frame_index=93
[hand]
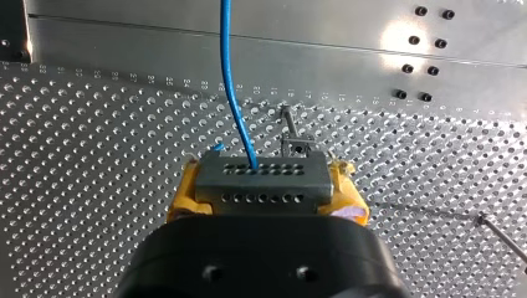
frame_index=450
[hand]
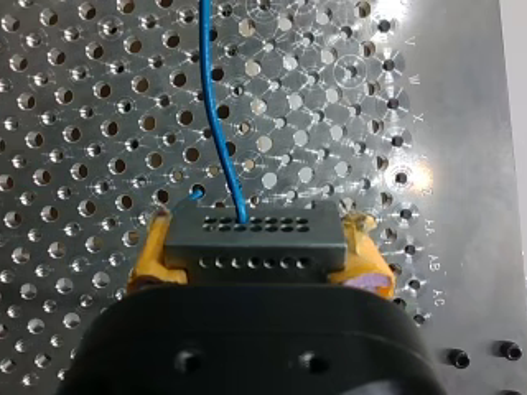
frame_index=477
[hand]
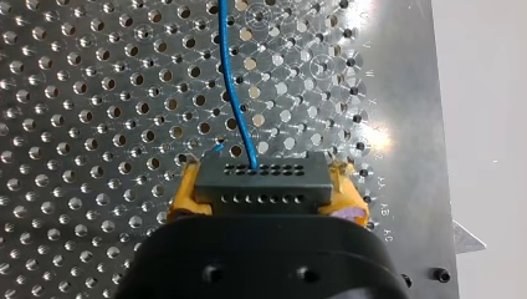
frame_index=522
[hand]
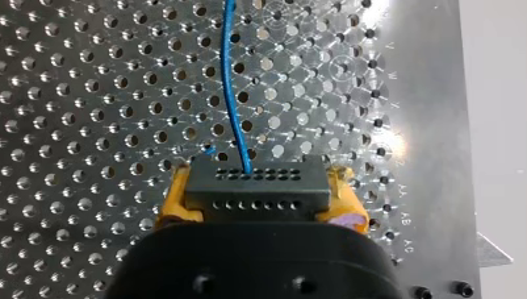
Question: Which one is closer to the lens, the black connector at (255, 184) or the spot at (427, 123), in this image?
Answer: The closer one is the black connector at (255, 184).

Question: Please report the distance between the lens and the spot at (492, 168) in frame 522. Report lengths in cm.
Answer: About 29.1 cm.

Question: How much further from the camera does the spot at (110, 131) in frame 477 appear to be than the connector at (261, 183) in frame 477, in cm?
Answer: 15.0 cm farther.

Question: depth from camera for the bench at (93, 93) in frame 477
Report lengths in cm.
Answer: Around 26.2 cm.

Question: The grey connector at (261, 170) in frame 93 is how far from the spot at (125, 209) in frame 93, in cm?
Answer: 41.1 cm

